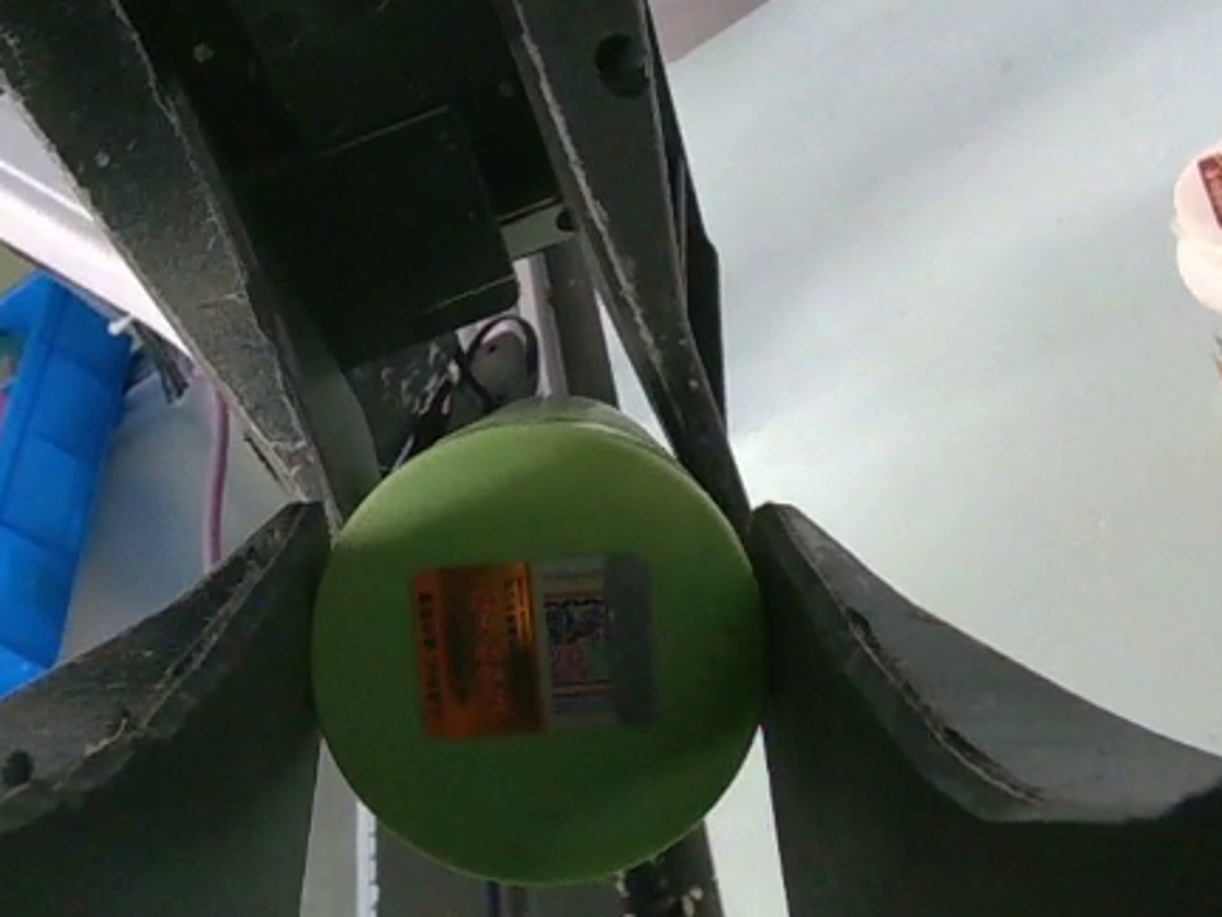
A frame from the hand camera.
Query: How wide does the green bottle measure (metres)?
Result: 0.048 m
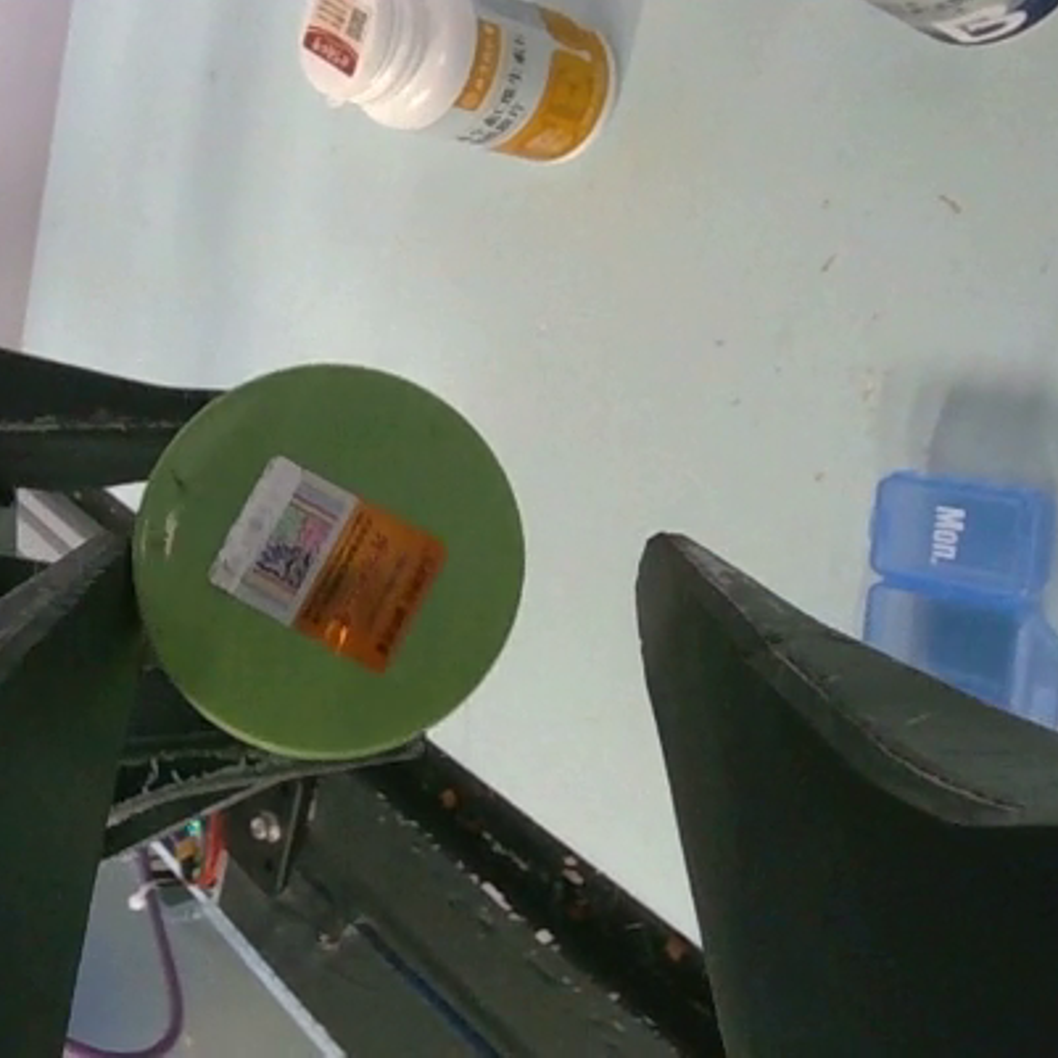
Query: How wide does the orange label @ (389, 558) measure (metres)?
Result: 0.012 m
